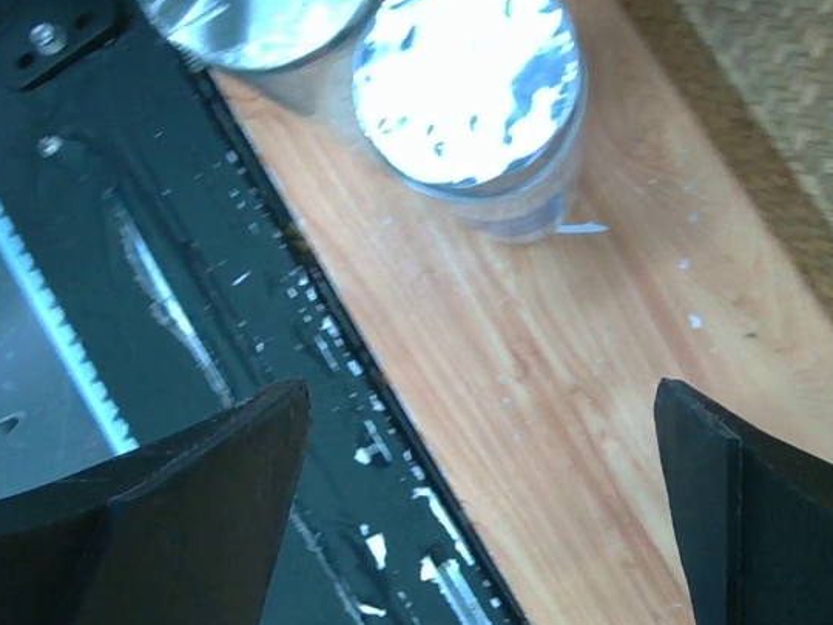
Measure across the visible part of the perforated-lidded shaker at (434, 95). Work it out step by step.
True size ≈ 5.8 cm
Opposite edges: (352, 89), (585, 106)
Apparent size = √((585 − 352)² + (106 − 89)²) = 234 px
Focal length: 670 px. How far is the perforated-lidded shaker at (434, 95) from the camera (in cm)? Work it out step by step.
Distance = focal length × true size ÷ apparent size = 670 × 5.8 ÷ 234 = 16.6 cm
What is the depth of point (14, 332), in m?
0.331
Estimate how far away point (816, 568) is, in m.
0.073
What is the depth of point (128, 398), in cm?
32.5
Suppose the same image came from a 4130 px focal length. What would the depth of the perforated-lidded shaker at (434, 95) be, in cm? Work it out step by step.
Distance = focal length × true size ÷ apparent size = 4130 × 5.8 ÷ 234 = 102.4 cm
